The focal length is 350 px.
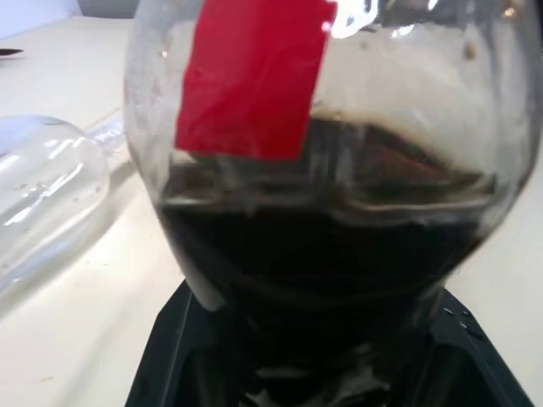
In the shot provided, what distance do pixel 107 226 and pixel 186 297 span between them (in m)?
0.142

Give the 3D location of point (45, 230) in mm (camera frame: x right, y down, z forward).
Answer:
(-120, 15, 182)

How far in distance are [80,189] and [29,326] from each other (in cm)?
7.6

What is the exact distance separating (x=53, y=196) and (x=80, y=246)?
0.030 meters

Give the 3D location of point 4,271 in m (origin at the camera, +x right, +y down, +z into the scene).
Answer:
(-0.130, 0.033, 0.166)

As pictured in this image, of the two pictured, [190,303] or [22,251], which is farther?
[22,251]

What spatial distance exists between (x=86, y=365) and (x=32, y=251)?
80mm

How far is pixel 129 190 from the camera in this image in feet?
0.717

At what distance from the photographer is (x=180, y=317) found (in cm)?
6.9

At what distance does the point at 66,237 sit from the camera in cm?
18.7

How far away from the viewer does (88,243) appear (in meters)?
0.185

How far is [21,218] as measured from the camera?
0.563 ft

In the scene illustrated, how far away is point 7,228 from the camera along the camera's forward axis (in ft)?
0.548

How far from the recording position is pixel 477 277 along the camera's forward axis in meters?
0.151

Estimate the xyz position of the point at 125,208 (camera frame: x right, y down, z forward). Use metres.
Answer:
(-0.087, 0.003, 0.205)

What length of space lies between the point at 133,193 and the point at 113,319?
0.299 ft

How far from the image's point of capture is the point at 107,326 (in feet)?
0.471

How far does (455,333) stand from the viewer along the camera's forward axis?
6.7 centimetres

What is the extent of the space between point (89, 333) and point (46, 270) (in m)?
0.052
